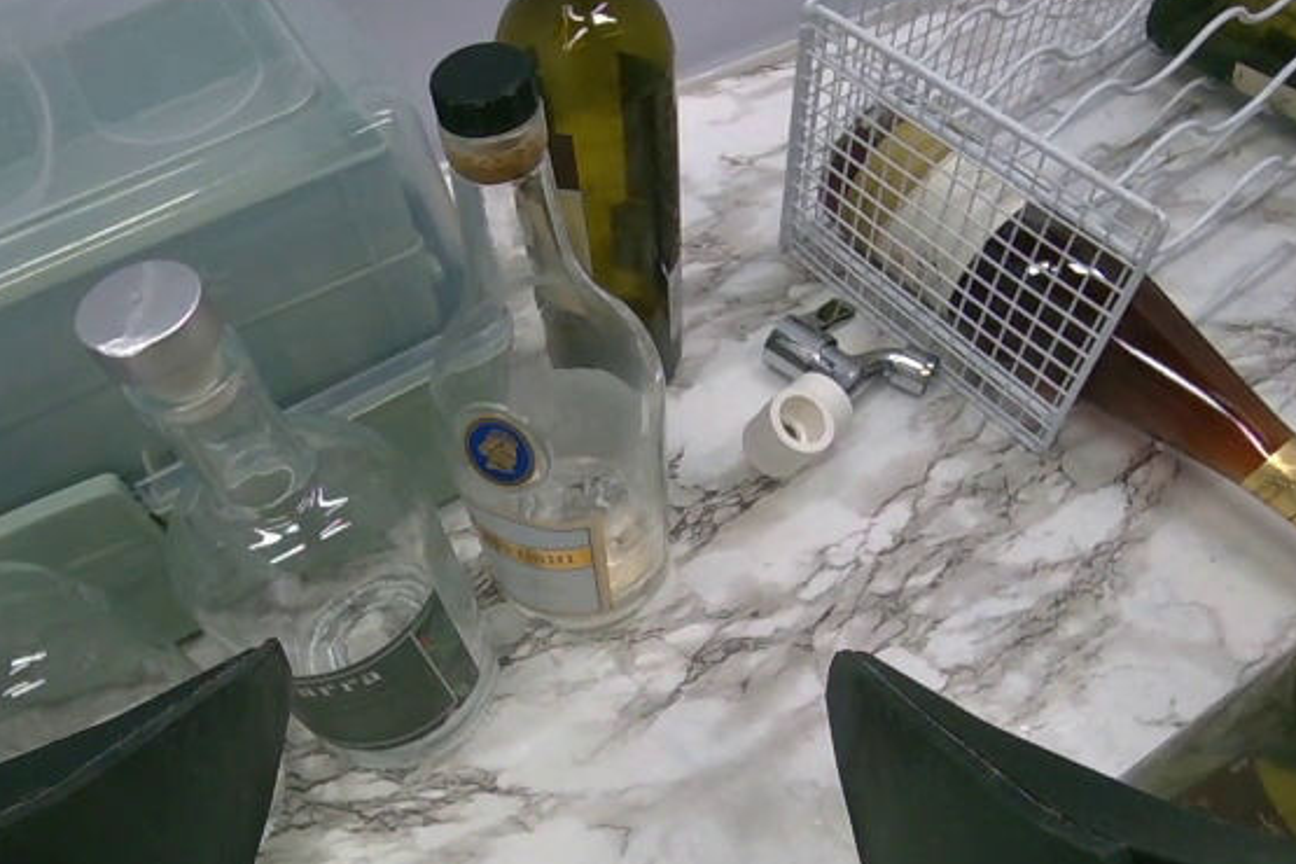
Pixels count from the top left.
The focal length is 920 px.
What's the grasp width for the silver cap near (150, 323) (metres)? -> 0.030 m
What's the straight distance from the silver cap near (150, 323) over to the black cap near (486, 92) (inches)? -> 4.1 in
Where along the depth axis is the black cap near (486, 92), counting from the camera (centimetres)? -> 23.6 cm
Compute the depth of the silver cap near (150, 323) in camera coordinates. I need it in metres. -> 0.225 m
